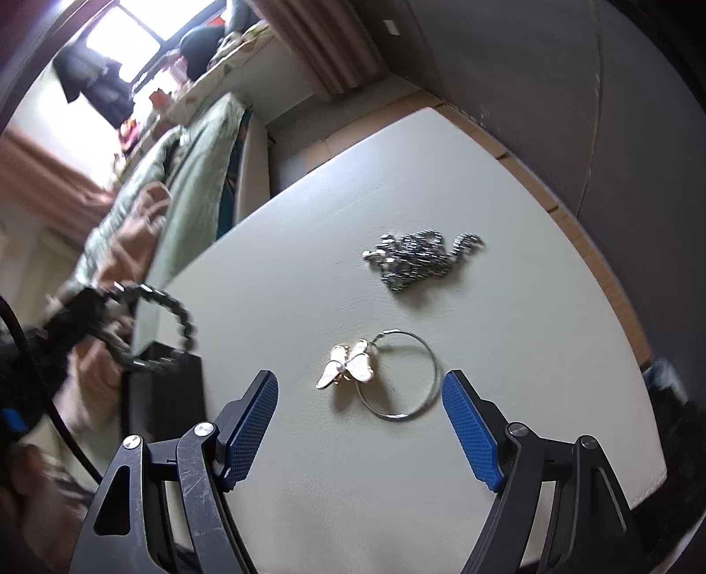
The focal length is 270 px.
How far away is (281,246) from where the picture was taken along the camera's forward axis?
0.238 meters

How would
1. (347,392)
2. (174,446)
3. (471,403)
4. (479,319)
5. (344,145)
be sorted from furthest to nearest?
(344,145)
(347,392)
(479,319)
(471,403)
(174,446)

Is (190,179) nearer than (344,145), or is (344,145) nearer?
(190,179)

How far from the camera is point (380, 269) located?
17.8 cm

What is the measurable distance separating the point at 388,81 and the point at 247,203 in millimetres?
1149

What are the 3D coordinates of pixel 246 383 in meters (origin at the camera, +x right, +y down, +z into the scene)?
(-0.088, 0.064, 0.199)

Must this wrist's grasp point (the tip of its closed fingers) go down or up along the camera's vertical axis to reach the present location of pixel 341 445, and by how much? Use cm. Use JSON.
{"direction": "down", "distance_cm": 4.8}

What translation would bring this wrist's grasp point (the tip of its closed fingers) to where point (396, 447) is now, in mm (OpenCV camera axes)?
(21, 41, 3)

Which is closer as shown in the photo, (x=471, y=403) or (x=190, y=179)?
(x=471, y=403)

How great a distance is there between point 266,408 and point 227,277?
0.209 meters

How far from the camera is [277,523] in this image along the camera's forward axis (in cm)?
13.9

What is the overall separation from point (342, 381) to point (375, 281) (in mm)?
68

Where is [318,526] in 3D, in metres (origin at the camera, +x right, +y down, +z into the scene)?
(-0.024, 0.140, 0.129)

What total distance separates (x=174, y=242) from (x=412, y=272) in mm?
474

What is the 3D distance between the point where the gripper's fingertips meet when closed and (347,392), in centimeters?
3.5

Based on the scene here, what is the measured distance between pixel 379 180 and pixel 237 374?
0.201 meters

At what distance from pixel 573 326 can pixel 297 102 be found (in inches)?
70.41

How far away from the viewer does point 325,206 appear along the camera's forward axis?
0.230 metres

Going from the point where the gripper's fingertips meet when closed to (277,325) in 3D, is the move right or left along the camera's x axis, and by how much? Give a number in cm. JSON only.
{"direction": "left", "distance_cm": 6.3}

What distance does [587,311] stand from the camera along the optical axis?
105 mm

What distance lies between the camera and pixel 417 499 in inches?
4.52

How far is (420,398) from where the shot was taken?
13.7cm

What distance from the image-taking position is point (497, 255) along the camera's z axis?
14.3 centimetres

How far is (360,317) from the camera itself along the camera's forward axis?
17.4 cm

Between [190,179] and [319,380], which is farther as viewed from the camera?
[190,179]

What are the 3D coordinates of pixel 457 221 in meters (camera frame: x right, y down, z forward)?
(0.066, -0.054, 0.164)

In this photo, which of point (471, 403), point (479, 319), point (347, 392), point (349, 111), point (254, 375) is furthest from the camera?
point (349, 111)
